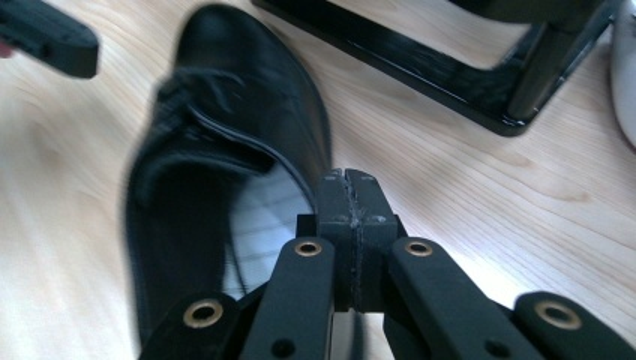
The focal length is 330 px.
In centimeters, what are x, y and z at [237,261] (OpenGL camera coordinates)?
(-5.0, -5.1, -20.4)

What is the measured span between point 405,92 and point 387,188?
7.6cm

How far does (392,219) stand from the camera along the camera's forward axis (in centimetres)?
8.1

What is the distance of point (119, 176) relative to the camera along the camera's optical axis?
0.837 feet

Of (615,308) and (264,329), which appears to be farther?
(615,308)

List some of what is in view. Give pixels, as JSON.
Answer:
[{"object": "shoe", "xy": [225, 150]}]

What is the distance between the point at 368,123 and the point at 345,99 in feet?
0.090

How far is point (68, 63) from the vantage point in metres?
0.167

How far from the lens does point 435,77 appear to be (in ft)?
0.723

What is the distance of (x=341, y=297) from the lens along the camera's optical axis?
0.271 ft

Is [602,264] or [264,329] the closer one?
[264,329]

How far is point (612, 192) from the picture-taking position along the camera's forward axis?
179 mm

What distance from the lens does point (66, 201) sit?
25.6cm

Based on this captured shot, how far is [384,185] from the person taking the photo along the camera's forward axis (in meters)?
0.208

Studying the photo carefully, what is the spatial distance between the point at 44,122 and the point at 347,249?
0.348 m

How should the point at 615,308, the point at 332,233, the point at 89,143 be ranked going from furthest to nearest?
the point at 89,143
the point at 615,308
the point at 332,233

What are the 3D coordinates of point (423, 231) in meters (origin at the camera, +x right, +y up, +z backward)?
(0.062, -0.031, -0.191)

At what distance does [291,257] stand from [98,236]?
22.8cm
